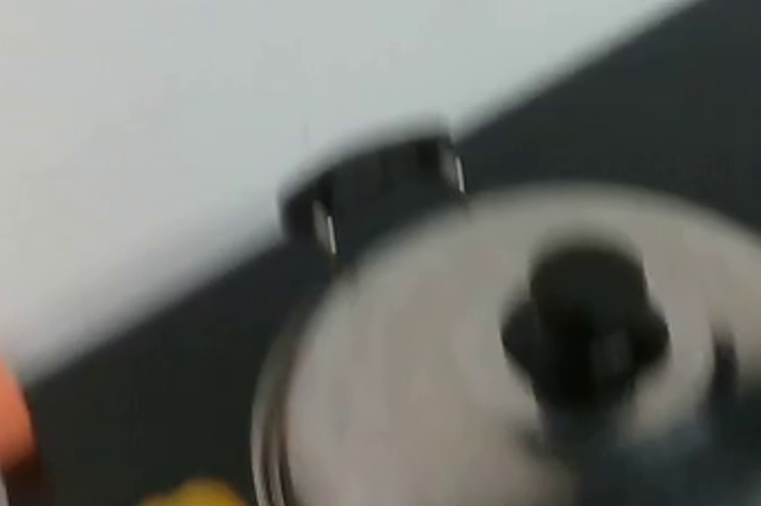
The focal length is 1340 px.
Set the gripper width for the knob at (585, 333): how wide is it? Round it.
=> roughly 0.05 m
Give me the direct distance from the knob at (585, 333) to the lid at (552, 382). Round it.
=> approx 0.02 m
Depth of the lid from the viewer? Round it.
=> The camera is 0.41 m from the lid.
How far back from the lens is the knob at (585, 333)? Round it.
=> The camera is 0.40 m from the knob at (585, 333).
